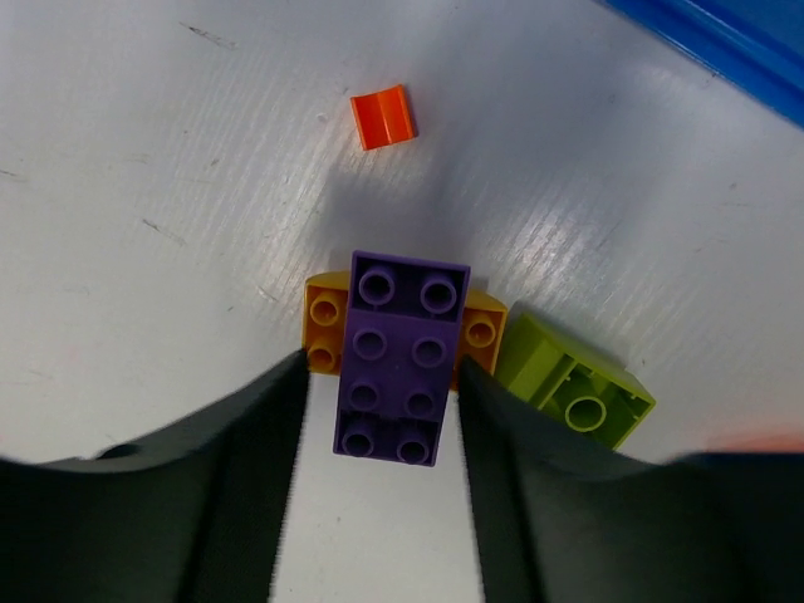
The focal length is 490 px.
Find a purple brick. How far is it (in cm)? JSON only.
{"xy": [396, 358], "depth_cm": 13.6}
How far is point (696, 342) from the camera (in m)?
0.17
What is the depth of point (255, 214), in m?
0.17
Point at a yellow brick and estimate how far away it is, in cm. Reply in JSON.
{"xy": [324, 329], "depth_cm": 15.8}
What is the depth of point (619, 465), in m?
0.07
